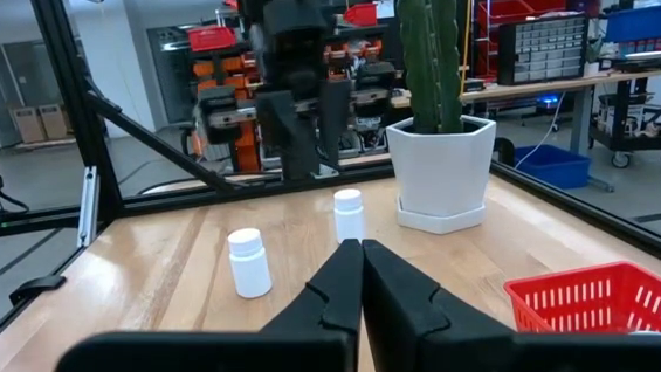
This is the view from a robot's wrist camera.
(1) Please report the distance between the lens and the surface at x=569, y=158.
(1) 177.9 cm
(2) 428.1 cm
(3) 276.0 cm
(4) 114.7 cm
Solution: (3) 276.0 cm
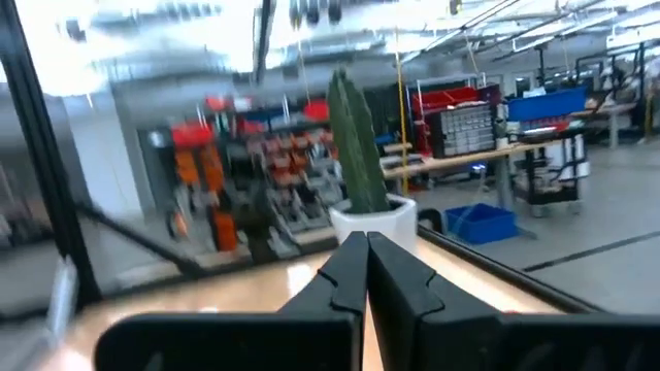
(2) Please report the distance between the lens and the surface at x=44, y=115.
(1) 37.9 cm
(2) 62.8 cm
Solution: (2) 62.8 cm
